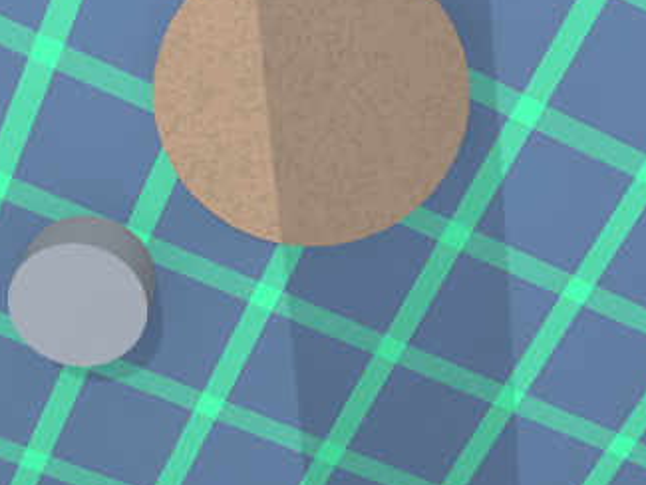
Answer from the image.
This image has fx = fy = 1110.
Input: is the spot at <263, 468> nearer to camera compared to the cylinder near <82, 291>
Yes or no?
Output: No.
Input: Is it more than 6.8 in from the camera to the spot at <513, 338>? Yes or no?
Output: Yes.
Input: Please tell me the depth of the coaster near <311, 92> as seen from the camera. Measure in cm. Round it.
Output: 36 cm.
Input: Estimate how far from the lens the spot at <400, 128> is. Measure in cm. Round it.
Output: 36 cm.
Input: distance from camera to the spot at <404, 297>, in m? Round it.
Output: 0.39 m.
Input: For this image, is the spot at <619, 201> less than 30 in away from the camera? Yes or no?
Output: Yes.
